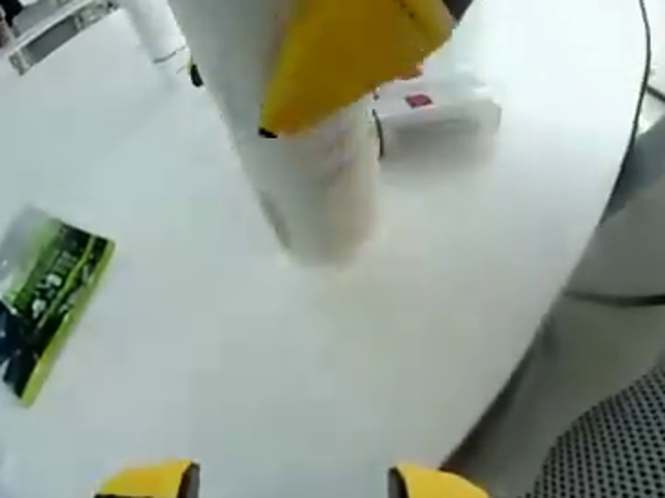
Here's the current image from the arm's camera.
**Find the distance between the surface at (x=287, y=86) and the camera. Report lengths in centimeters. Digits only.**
7.2

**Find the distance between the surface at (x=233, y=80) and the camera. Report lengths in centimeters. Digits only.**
8.5

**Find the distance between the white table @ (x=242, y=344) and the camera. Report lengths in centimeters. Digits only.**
16.8

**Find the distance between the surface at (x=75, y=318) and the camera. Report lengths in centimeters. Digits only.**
19.0

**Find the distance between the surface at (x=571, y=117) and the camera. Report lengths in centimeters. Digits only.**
23.9

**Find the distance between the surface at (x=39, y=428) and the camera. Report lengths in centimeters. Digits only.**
15.1

